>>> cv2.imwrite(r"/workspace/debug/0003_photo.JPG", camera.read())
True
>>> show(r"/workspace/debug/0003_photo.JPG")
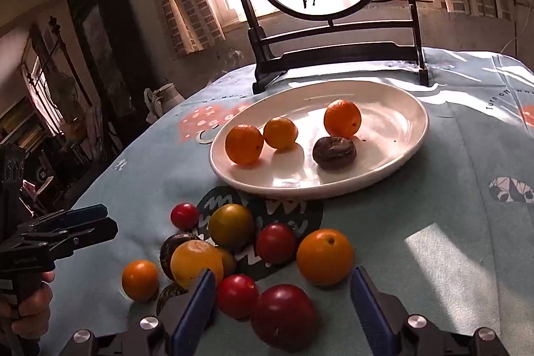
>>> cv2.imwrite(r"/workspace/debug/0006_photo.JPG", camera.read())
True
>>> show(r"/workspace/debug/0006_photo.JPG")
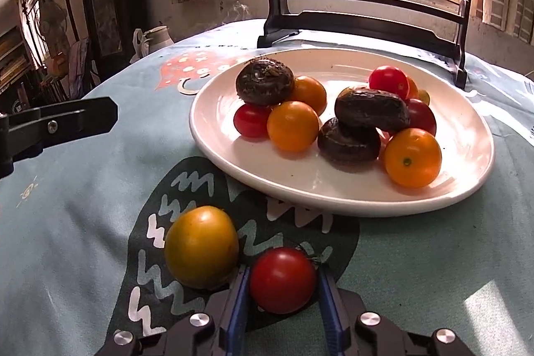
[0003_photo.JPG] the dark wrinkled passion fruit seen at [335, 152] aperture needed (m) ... 0.042
